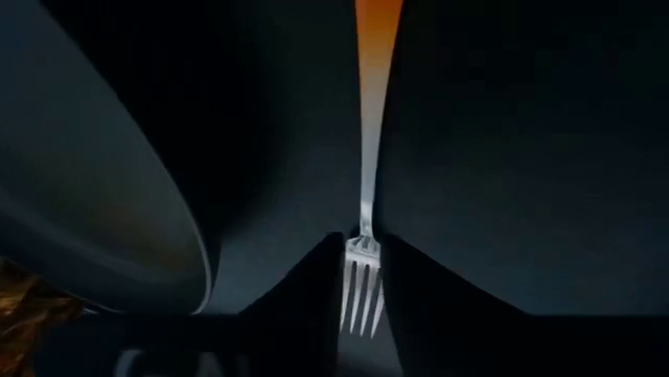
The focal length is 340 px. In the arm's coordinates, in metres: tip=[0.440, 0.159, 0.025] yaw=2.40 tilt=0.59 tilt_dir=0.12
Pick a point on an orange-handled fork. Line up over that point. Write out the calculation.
Orange-handled fork: pixel (368, 189)
Going straight down, the gripper lands at: (393, 193)
Gap right in the image ≈ -0.009 m
Gap up in the image ≈ 0.000 m
Image right, in the arm's axes = (cos(yaw), sin(yaw)) = (cos(2.40), sin(2.40)) = (-0.737, 0.675)
Image up, in the arm's axes = (-sin(yaw), cos(yaw)) = (-0.675, -0.737)
Move = gap right * image right + gap up * image up = -0.009 * (-0.737, 0.675) + 0.000 * (-0.675, -0.737) = (0.007, -0.006) m
Target = tip + move = (0.440, 0.159) + (0.007, -0.006) = (0.447, 0.153) m
Distance to move = sqrt(0.007^2 + (-0.006)^2) = 0.009 m
Lined up before the move (within 0.02 m)? 0.009 < 0.02, so yes
